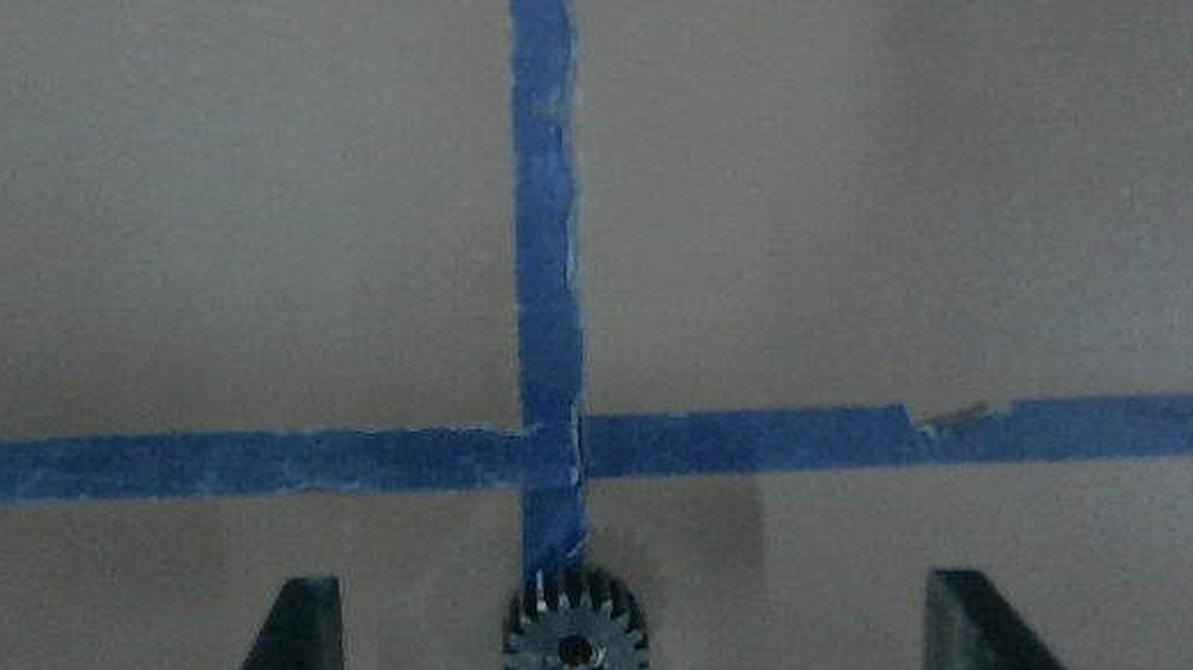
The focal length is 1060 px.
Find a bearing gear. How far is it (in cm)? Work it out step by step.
Position in the image: (576, 657)
Edge pixels: (505, 650), (648, 650)
Size in pixels = 648 - 505 = 143 px
Real size ≈ 2.2 cm
Distance from the camera = focal length × real size / size in pixels = 1060 × 2.2 / 143 = 16.3 cm
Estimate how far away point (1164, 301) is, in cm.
16.5
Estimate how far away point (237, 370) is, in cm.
16.1
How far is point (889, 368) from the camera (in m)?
0.16
